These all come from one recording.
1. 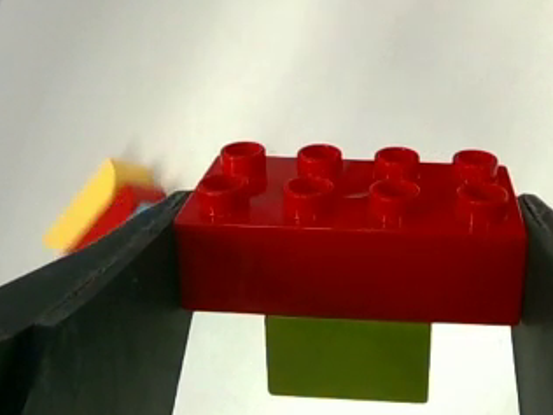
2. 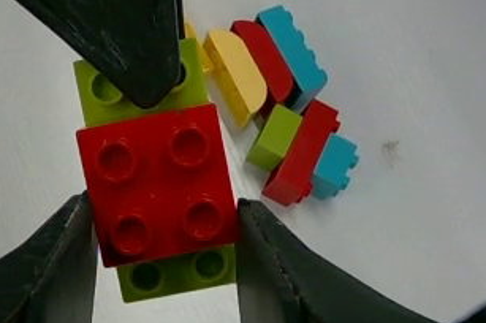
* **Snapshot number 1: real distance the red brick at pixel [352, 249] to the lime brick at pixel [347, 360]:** 2.4 centimetres
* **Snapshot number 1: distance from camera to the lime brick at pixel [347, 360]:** 12.9 centimetres
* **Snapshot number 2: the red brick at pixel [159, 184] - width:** 3.0 centimetres
